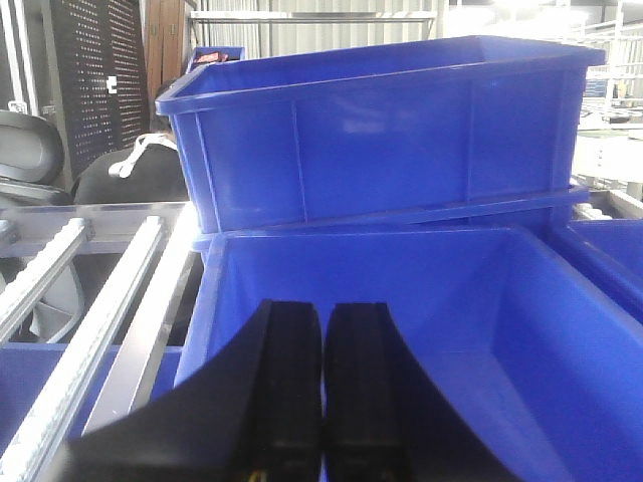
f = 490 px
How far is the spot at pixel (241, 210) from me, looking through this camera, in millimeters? About 554 millimetres.
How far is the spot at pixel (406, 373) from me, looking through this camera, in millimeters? About 92 millimetres.
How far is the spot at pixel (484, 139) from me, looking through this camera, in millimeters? About 541 millimetres.
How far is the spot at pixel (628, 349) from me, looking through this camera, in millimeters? About 377 millimetres.
